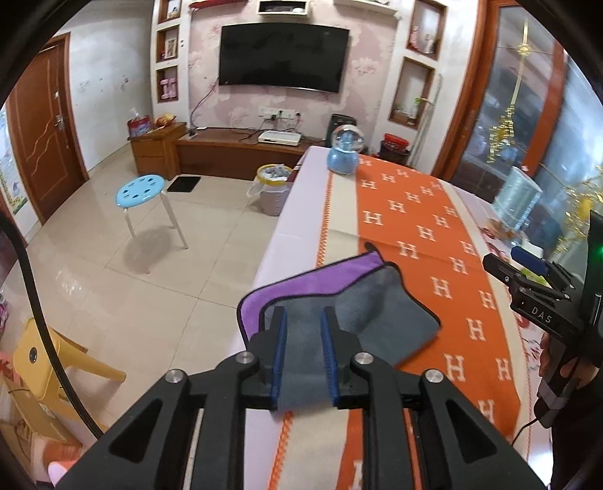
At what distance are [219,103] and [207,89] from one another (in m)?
0.204

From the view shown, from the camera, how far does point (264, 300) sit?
0.348 m

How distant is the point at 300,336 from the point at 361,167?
0.638m

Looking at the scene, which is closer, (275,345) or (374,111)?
(275,345)

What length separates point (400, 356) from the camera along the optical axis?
0.291 meters

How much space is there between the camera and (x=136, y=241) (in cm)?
126.9

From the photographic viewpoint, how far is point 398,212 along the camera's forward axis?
576 mm

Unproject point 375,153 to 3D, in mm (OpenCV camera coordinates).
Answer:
(689, -919, 1885)

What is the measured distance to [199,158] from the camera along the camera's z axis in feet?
6.218

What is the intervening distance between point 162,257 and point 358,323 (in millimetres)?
1385

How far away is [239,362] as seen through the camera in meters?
0.076

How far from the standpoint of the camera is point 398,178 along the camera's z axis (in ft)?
2.419

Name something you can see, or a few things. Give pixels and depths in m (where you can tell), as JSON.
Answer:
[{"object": "blue stool", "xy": [141, 186], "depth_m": 1.022}, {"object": "table", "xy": [290, 210], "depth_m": 0.520}, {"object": "orange runner", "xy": [426, 234], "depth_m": 0.529}, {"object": "yellow chair", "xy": [42, 371]}, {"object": "towel", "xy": [350, 301], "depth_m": 0.331}, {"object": "bin", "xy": [271, 188], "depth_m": 1.525}]

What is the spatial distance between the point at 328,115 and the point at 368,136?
0.413 metres

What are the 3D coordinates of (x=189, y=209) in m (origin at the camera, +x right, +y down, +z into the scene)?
(-0.872, -0.361, 1.653)

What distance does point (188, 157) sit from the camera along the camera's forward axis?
6.188 ft

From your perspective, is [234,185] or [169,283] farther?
[234,185]

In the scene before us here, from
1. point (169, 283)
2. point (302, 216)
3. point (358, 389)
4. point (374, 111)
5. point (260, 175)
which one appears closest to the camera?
point (358, 389)
